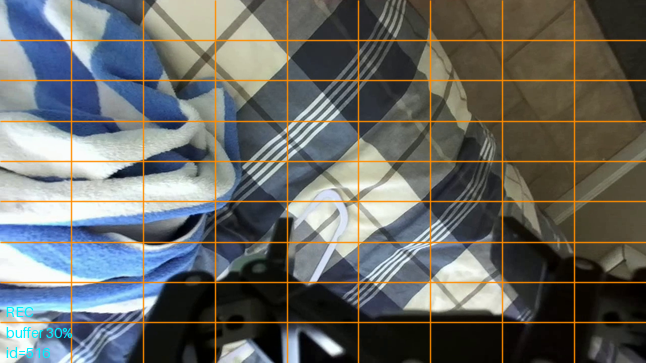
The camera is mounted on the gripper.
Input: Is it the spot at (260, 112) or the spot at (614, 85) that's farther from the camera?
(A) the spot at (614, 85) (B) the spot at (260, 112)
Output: A
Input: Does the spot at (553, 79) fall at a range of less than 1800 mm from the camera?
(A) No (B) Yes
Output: B
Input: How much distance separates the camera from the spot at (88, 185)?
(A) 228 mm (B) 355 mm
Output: B
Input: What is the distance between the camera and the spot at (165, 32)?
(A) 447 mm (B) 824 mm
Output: A
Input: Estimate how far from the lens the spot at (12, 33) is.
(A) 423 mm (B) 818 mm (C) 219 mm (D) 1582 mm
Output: A
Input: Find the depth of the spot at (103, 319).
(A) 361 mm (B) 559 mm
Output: B
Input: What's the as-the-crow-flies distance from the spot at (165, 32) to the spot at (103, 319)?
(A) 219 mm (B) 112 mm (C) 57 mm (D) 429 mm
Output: D
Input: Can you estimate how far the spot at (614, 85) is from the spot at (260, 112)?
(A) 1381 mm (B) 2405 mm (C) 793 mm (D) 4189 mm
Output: A
